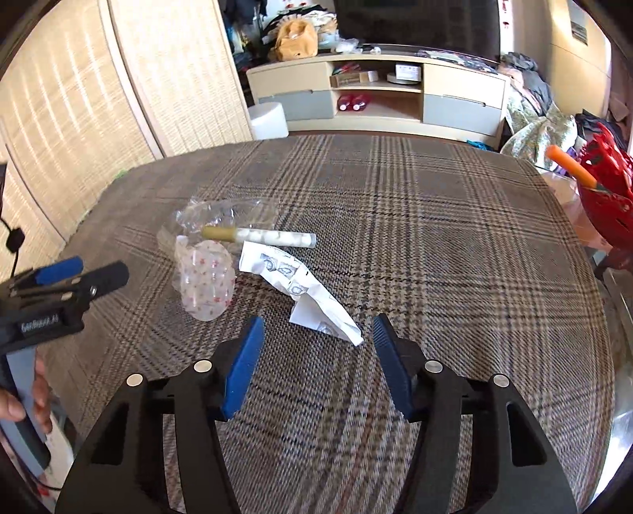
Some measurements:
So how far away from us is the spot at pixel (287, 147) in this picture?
35.9 cm

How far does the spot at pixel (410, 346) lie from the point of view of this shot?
8.8 cm

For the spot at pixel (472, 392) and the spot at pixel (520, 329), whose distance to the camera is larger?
the spot at pixel (520, 329)

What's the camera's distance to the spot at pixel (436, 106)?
97.2 cm

